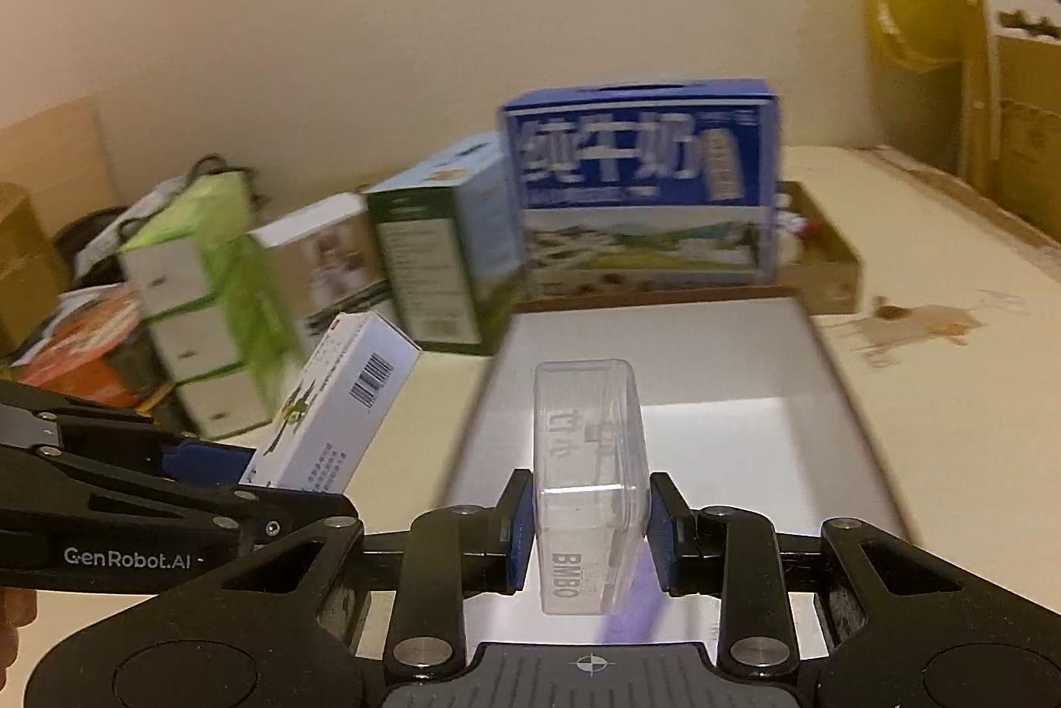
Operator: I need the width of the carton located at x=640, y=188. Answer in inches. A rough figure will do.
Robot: Roughly 9 in.
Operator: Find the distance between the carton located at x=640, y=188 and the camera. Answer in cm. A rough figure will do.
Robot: Roughly 46 cm.
